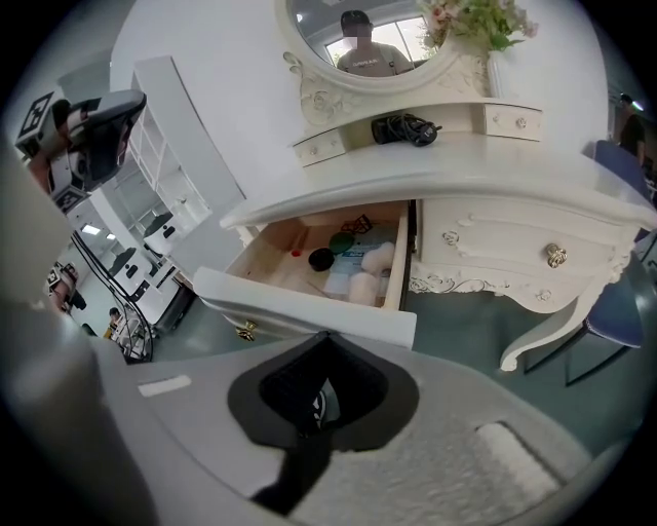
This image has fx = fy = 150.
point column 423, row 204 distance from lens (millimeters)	174
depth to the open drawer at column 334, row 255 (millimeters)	307
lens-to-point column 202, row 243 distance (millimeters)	730
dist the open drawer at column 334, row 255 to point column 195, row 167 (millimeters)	958
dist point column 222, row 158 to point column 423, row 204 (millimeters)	1114
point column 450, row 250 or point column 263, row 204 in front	point column 450, row 250
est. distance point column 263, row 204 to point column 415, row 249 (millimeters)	287
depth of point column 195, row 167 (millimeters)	631
